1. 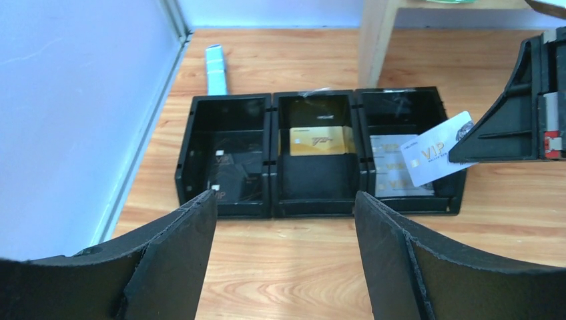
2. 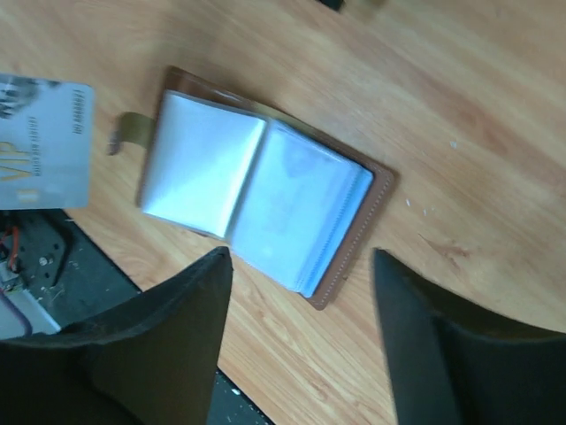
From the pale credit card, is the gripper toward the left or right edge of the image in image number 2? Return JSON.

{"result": "right"}

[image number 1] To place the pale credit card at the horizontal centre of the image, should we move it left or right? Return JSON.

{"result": "left"}

